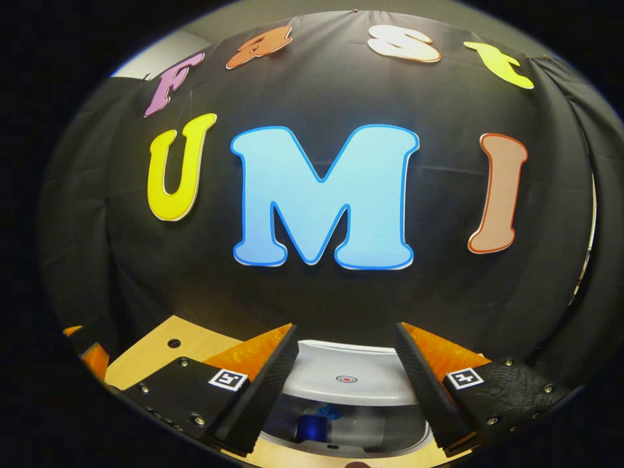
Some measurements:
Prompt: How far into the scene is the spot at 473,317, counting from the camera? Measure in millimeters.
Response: 368 millimeters.

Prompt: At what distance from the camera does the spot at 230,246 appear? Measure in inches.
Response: 16.4 inches.

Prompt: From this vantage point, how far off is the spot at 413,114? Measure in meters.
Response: 0.288 meters.

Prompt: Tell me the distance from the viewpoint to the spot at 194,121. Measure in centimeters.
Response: 38.5 centimeters.

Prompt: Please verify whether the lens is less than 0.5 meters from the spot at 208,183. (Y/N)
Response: Y.

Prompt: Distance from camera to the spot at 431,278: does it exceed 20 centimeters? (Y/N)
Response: Y.

